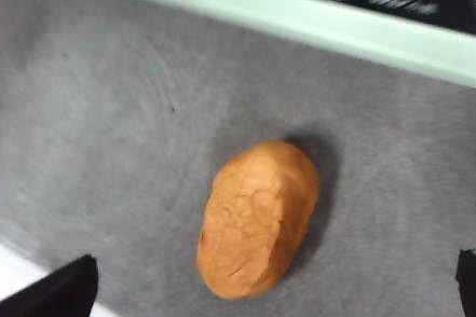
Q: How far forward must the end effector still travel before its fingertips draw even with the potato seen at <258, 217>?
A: About 11.7 cm.
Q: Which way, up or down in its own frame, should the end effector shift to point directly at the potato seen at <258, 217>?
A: Down.
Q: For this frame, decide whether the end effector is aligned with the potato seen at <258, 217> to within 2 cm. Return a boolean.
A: False
